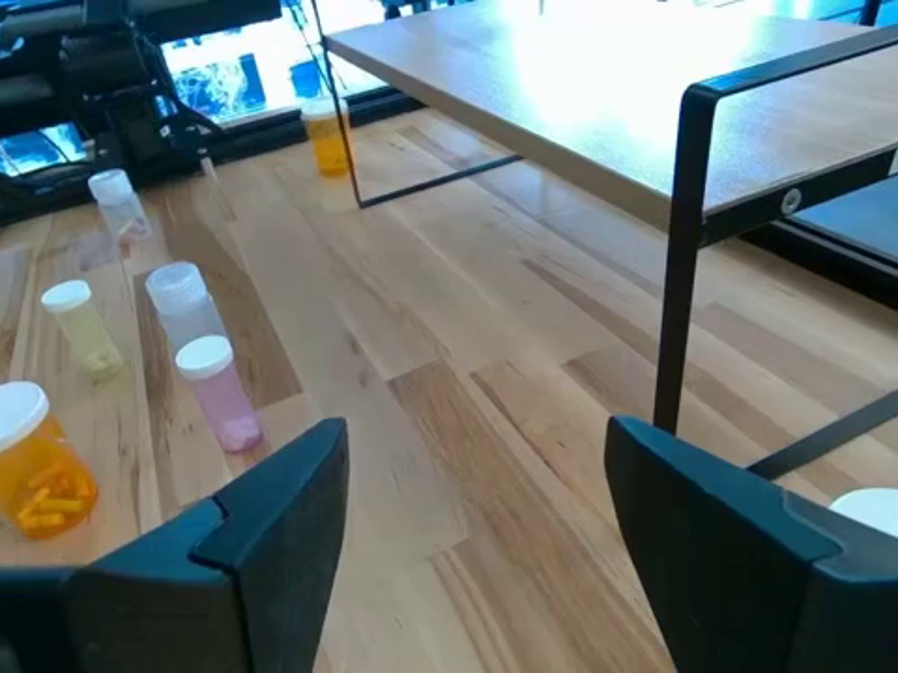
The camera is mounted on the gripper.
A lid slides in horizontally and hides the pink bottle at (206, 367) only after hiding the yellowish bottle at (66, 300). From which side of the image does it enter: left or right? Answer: Left
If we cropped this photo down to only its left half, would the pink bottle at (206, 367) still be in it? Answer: Yes
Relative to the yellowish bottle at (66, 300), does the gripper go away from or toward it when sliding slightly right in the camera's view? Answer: Away from
